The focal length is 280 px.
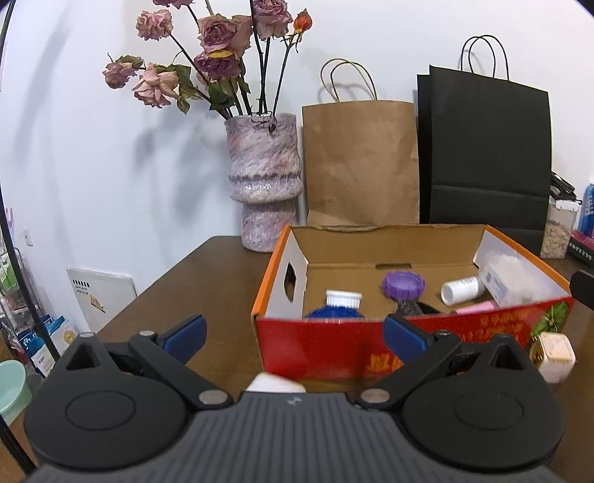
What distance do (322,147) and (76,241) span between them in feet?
3.01

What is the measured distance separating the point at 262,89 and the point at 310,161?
6.47 inches

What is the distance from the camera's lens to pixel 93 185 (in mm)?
676

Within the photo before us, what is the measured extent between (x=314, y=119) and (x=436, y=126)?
217 mm

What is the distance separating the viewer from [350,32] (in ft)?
1.37

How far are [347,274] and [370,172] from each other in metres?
0.18

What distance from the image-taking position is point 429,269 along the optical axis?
1.310ft

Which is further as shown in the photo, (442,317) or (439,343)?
(442,317)

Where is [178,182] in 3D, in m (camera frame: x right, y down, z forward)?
(-0.282, -0.159, 0.614)

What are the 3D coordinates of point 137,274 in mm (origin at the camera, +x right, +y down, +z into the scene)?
(-489, 82, 758)

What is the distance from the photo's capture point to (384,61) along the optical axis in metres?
0.43

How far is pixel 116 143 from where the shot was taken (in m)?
0.61

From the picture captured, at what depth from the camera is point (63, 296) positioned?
94.3 cm

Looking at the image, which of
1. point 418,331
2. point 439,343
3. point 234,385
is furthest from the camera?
point 234,385

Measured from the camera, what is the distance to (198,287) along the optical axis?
38.8 cm

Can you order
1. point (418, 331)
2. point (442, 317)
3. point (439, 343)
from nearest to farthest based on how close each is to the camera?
point (439, 343) → point (418, 331) → point (442, 317)

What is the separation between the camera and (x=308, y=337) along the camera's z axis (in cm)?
19.8

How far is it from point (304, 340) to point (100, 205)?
2.658ft

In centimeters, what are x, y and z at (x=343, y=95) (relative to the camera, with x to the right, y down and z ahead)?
(9.2, -29.4, 47.3)

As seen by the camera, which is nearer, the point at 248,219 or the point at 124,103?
the point at 248,219

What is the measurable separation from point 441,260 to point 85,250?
3.471ft

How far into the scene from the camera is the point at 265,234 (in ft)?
1.59

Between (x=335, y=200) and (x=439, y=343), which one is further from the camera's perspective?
(x=335, y=200)
